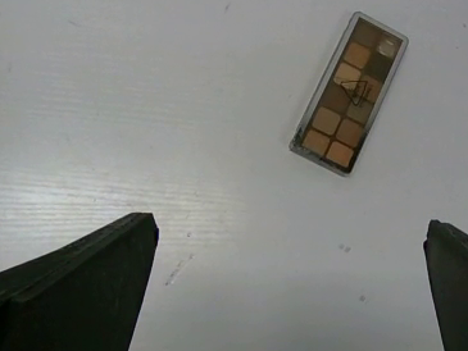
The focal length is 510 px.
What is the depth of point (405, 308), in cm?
39.0
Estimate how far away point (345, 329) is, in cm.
37.9
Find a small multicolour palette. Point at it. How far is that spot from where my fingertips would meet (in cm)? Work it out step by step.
Where the fingertips would meet: at (287, 228), depth ≈ 14.9 cm
Small multicolour palette: at (335, 126), depth ≈ 39.5 cm
Ahead = object depth − fingertip depth = 39.5 − 14.9 = 24.6 cm
Right of the fingertips ≈ 2.8 cm
Down from the fingertips ≈ -5.3 cm
Total distance = √(ahead² + right² + down²) = √(24.6² + 2.8² + (-5.3)²) = 25.3 cm
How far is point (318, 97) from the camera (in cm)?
39.6
